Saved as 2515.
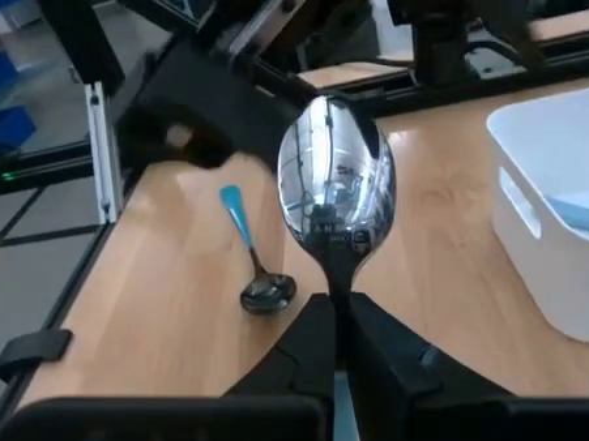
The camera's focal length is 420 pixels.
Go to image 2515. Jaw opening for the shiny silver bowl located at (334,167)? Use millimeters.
Roughly 28mm.

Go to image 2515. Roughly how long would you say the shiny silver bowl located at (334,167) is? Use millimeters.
Roughly 48mm.

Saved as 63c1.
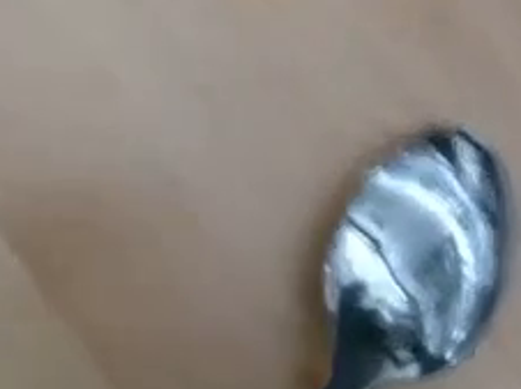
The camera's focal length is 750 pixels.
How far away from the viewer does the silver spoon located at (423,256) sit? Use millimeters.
Roughly 102mm.

